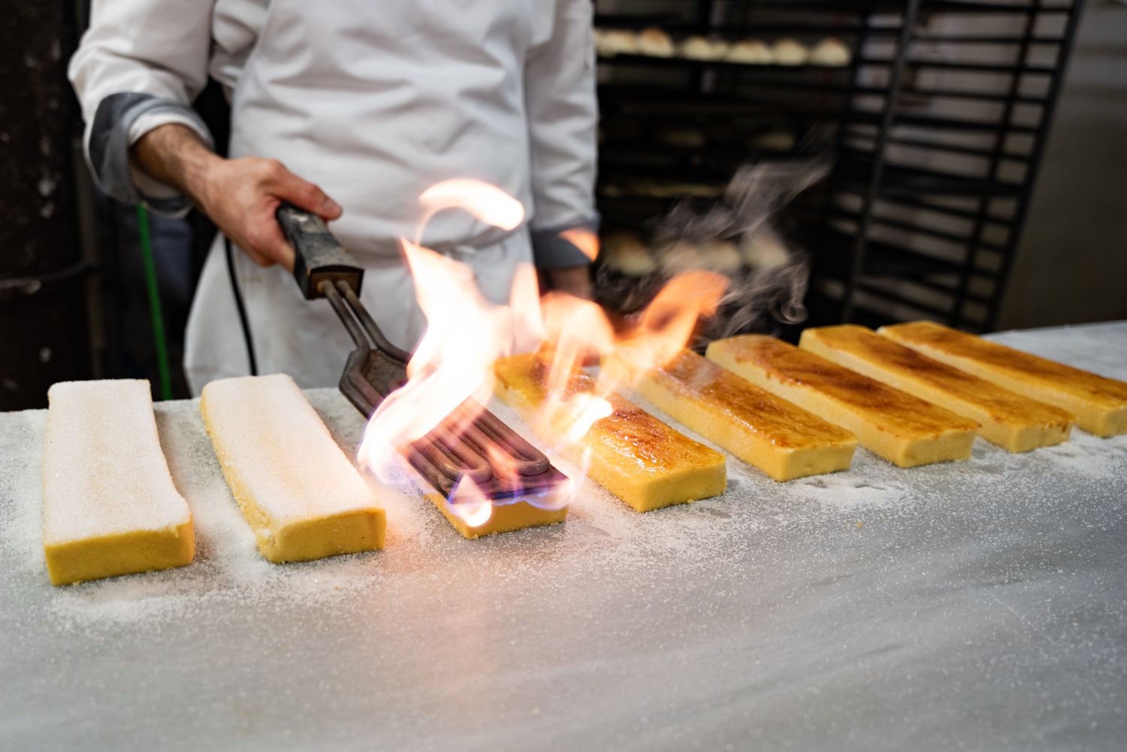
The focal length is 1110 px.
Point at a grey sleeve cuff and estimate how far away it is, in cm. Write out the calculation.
Location: (119, 142)
Edges: (128, 92), (135, 203)
Size in pixels = sqrt((135 - 128)^2 + (203 - 92)^2) = 111 px
Actual size ≈ 8.6 cm
Depth = focal length * actual size / size in pixels = 1110 * 8.6 / 111 = 86.0 cm
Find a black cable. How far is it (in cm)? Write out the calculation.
Location: (240, 308)
Edges: (225, 236), (256, 374)
Size in pixels = sqrt((256 - 225)^2 + (374 - 236)^2) = 141 px
Actual size ≈ 11.9 cm
Depth = focal length * actual size / size in pixels = 1110 * 11.9 / 141 = 93.7 cm
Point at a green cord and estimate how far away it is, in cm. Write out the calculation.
Location: (153, 304)
Edges: (140, 204), (167, 398)
Size in pixels = sqrt((167 - 140)^2 + (398 - 204)^2) = 196 px
Actual size ≈ 22.2 cm
Depth = focal length * actual size / size in pixels = 1110 * 22.2 / 196 = 125.7 cm
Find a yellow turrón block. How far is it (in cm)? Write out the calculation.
Location: (850, 400)
Edges: (714, 342), (969, 454)
Size in pixels = sqrt((969 - 714)^2 + (454 - 342)^2) = 279 px
Actual size ≈ 19.0 cm
Depth = focal length * actual size / size in pixels = 1110 * 19.0 / 279 = 75.6 cm
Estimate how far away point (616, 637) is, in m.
0.55
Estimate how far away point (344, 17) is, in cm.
83.4
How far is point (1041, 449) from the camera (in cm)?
75.6
